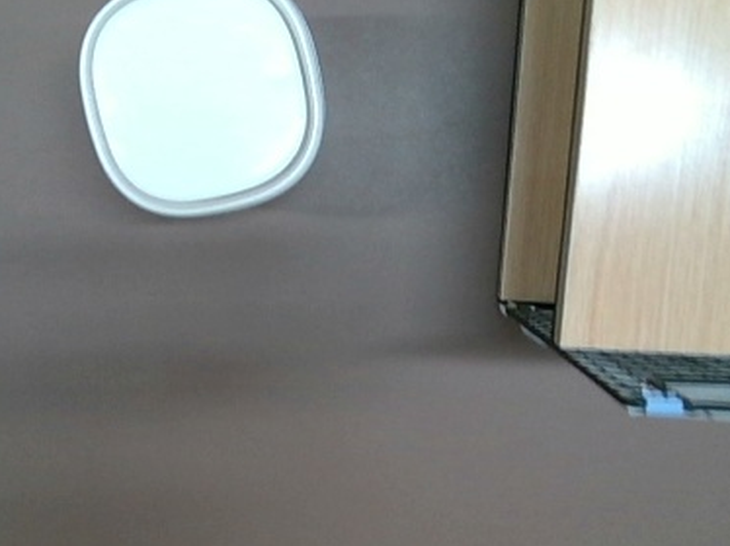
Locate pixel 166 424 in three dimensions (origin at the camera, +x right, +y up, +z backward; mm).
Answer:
(-154, -118, -573)

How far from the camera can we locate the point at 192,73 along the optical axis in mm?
408

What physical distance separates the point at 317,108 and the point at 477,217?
185mm

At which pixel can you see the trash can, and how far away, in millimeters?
(202, 90), 410 millimeters

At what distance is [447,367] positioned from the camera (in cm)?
57.5

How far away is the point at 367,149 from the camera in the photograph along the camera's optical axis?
21.77 inches

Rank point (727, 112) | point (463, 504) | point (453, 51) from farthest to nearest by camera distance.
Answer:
point (463, 504) > point (453, 51) > point (727, 112)

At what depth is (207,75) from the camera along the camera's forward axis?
0.409 metres

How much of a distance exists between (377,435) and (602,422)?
172 mm

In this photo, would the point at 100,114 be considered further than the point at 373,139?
No

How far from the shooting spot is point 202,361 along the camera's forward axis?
56.8 centimetres

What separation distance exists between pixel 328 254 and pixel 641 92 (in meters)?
0.248

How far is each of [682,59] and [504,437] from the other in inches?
12.05

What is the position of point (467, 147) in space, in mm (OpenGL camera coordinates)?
(73, 91, -555)

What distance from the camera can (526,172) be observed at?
1.786 feet

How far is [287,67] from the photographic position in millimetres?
415

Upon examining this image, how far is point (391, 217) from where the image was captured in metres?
0.560

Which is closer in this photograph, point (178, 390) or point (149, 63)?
point (149, 63)
